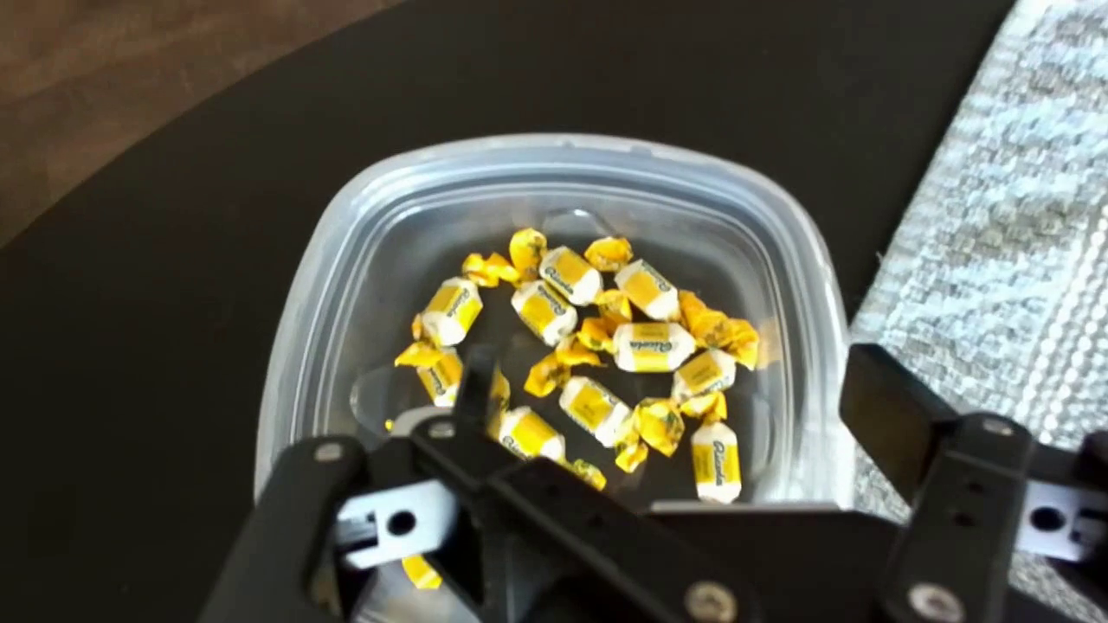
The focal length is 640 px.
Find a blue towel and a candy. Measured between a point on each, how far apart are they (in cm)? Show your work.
Blue towel: pixel (987, 293), depth ≈ 21.1 cm
Candy: pixel (653, 349), depth ≈ 22.0 cm
Difference in the image plane ≈ 11.1 cm
Depth difference = 22.0 - 21.1 = 0.9 cm
Total distance = √(difference in the image plane² + depth difference²) = √(11.1² + 0.9²) = 11.1 cm
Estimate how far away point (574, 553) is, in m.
0.080
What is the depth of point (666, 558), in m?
0.075
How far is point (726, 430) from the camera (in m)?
0.215
